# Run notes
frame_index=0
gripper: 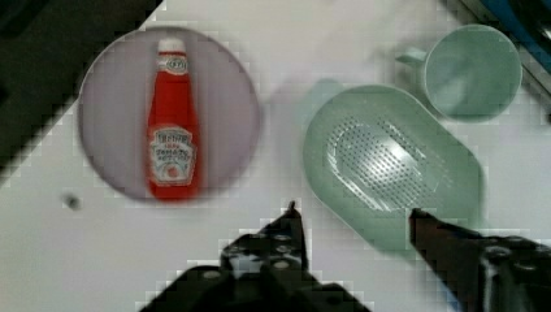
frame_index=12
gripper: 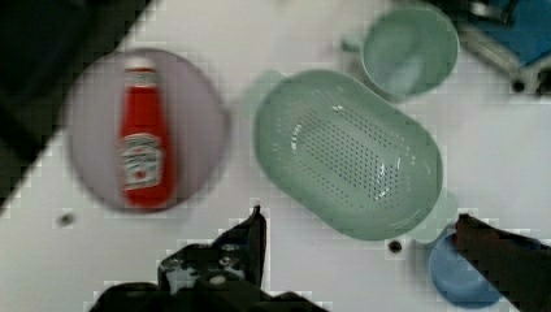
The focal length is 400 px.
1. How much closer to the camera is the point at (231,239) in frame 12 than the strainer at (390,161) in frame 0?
15.7 in
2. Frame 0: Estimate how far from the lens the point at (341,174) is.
20.8 in
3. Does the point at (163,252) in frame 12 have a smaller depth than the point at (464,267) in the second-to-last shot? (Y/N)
N
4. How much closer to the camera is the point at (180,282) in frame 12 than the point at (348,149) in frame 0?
16.7 in
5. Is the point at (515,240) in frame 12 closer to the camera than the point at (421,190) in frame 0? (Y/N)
Y
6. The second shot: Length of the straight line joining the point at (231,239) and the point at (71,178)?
20.5 in
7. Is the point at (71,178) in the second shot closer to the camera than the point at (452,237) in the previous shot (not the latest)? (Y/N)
N
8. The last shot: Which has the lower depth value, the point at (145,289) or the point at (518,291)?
the point at (145,289)
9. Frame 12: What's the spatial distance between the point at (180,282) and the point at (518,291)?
4.2 in
